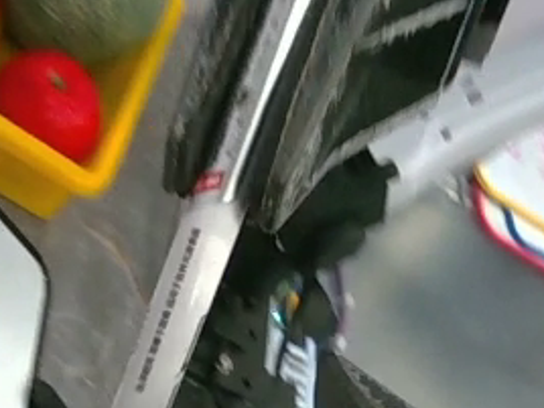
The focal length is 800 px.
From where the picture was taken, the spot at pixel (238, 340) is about 53.1 cm away.
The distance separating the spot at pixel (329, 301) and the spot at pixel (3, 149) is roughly 29.0 cm.
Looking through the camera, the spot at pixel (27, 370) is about 39.4 cm away.
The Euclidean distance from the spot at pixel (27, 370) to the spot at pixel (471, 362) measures 44.1 cm.
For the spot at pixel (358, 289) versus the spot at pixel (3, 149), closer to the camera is the spot at pixel (3, 149).
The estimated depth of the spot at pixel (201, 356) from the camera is 50.9 cm.
